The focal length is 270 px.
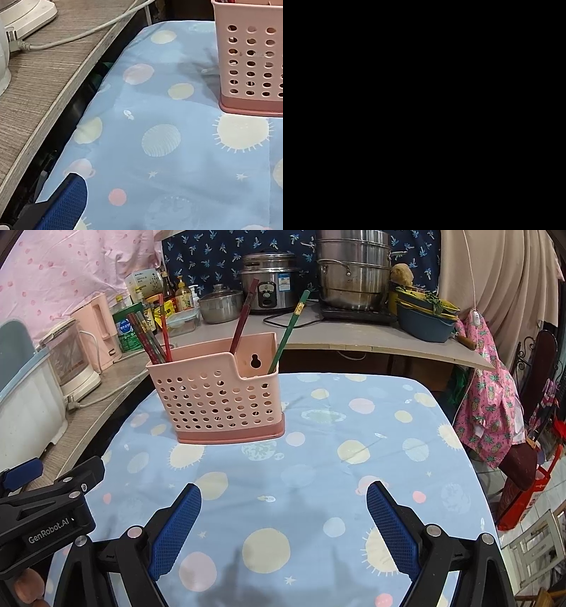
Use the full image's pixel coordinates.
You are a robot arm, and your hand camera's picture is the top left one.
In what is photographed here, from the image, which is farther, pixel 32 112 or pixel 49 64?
pixel 49 64

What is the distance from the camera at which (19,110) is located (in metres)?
0.327

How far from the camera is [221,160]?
0.283m

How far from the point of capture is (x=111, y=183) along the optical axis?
0.299 m

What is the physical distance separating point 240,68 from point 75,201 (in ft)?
0.755

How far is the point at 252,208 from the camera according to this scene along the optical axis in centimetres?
23.8

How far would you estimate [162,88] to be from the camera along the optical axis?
0.382 meters

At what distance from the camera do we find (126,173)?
304 millimetres

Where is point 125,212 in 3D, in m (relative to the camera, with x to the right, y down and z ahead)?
(-0.019, 0.101, 0.273)

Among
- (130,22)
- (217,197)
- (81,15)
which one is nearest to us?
(217,197)

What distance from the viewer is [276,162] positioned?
10.28 inches

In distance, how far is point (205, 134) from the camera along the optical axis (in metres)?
0.312

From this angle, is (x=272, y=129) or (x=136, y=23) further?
(x=136, y=23)

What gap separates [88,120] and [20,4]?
0.284 meters

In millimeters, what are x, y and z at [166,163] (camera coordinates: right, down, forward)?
(27, 55, 299)

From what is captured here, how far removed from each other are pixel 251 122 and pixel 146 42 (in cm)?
24.8

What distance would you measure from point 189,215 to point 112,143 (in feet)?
0.436
